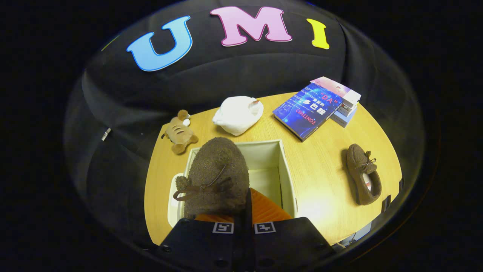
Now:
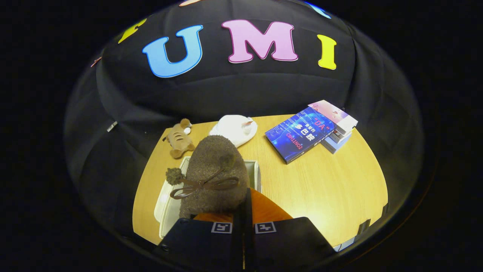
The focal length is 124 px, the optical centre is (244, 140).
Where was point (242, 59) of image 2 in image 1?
[235, 41]
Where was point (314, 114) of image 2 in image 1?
[319, 89]
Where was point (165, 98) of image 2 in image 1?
[157, 92]
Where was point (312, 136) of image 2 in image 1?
[323, 110]
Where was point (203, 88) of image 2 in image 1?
[197, 75]
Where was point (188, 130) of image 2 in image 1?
[187, 121]
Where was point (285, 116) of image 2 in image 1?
[288, 94]
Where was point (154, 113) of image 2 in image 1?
[149, 111]
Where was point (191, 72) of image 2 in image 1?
[182, 61]
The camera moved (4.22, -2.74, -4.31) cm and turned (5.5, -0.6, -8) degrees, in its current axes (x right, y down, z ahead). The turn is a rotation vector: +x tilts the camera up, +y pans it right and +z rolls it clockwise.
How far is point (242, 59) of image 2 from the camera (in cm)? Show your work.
In image 1: (235, 41)
Lens distortion: too large to triangulate
Depth ≈ 45.6 cm
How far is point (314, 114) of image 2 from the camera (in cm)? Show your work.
In image 1: (319, 89)
Lens distortion: too large to triangulate
Depth ≈ 47.6 cm
